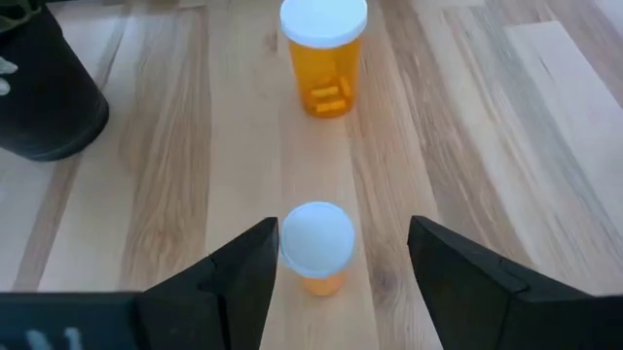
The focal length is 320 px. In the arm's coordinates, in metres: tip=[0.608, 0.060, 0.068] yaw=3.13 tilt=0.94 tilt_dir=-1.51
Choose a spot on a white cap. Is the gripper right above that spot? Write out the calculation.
White cap: at (318, 246)
Where the gripper would land: (347, 232)
Gap right in the image ~ -0.010 m
Gap up in the image ~ -0.005 m
Image right, in the arm's axes = (cos(yaw), sin(yaw)) = (cos(3.13), sin(3.13)) = (-1.000, 0.012)
Image up, in the arm's axes = (-sin(yaw), cos(yaw)) = (-0.012, -1.000)
Move = gap right * image right + gap up * image up = -0.010 * (-1.000, 0.012) + (-0.005) * (-0.012, -1.000) = (0.010, 0.005) m
New position = tip + move = (0.608, 0.060) + (0.010, 0.005) = (0.618, 0.065) m
Length of the move = sqrt(0.010**2 + 0.005**2) = 0.011 m
Lined up (within 0.02 m)? 0.011 < 0.02, so yes
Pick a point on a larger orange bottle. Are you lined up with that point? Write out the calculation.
Larger orange bottle: at (324, 53)
Where the gripper would land: (347, 232)
Gap right in the image ~ -0.006 m
Gap up in the image ~ 0.099 m
Image right, in the arm's axes = (cos(yaw), sin(yaw)) = (cos(3.13), sin(3.13)) = (-1.000, 0.012)
Image up, in the arm's axes = (-sin(yaw), cos(yaw)) = (-0.012, -1.000)
Move = gap right * image right + gap up * image up = -0.006 * (-1.000, 0.012) + 0.099 * (-0.012, -1.000) = (0.005, -0.099) m
New position = tip + move = (0.608, 0.060) + (0.005, -0.099) = (0.613, -0.039) m
Length of the move = sqrt(0.005**2 + (-0.099)**2) = 0.099 m
Lined up (within 0.02 m)? 0.099 >= 0.02, so no
